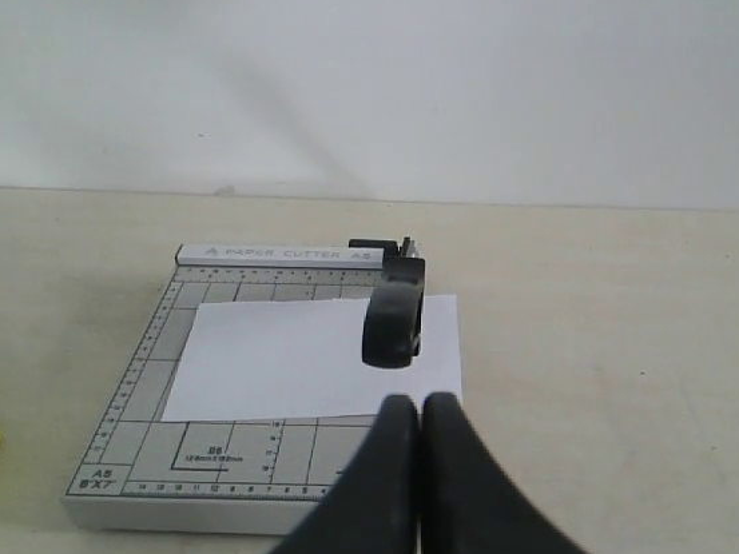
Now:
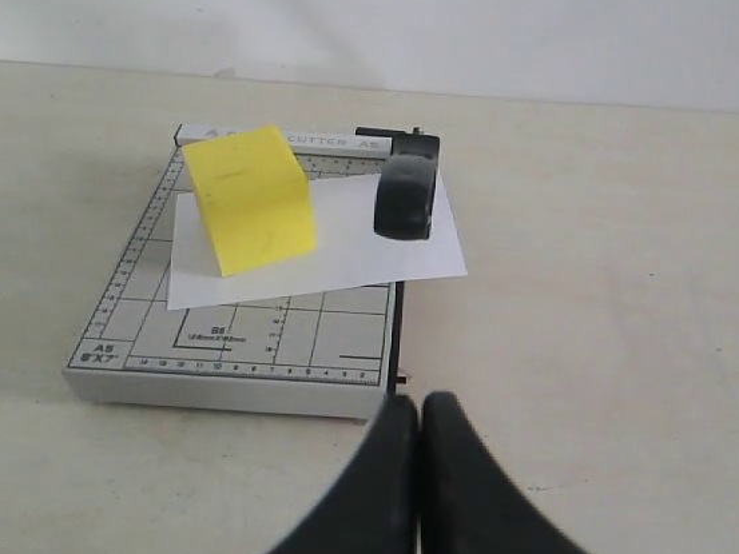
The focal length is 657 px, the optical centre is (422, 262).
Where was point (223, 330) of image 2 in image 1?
[221, 450]
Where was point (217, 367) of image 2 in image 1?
[214, 489]
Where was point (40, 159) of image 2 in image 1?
[45, 282]
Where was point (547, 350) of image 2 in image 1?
[543, 455]
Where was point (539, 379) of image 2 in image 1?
[537, 486]
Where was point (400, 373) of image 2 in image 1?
hidden
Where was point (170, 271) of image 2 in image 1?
[169, 392]
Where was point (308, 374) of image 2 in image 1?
[304, 493]
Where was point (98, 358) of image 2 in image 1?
[96, 484]
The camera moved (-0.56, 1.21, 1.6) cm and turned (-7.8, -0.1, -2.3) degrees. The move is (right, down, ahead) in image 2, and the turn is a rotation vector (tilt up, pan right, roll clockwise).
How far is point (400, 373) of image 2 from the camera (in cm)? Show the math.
In image 1: hidden, so can't triangulate
Depth ≈ 41.5 cm
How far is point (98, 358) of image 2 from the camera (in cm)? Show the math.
In image 1: (96, 484)
Lens distortion: small
With the camera's turn undone = (96, 484) rotated by (7.8, 0.1, 2.3) degrees = (102, 375)
Shift in y = 375 − 358 = 17 px
Pixels from centre = 375 − 262 = 113 px
Depth = (focal length × move down − pixels from centre × move ahead) ÷ shift = (657 × 1.21 − 113 × 1.6) ÷ 17 = (794.97 − 180.8) ÷ 17 = 614.17 ÷ 17 = 36.1 cm
